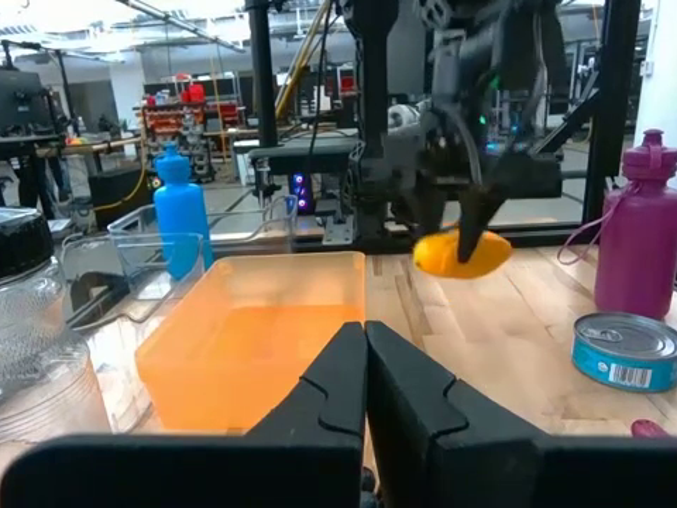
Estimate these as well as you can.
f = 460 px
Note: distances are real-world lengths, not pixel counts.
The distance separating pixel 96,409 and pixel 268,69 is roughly 100 cm.
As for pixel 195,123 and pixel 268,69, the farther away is pixel 195,123.
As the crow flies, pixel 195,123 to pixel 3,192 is 187 cm.
